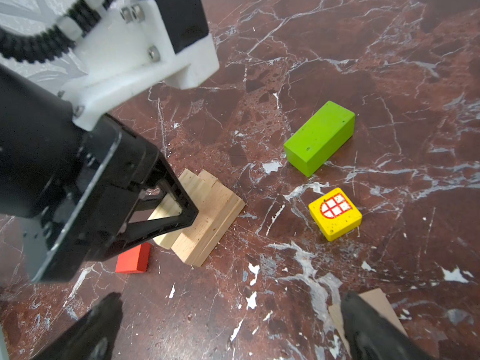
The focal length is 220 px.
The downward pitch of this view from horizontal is 55 deg.
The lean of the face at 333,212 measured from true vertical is 88 deg.
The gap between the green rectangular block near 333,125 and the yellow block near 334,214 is 2.8 centimeters.
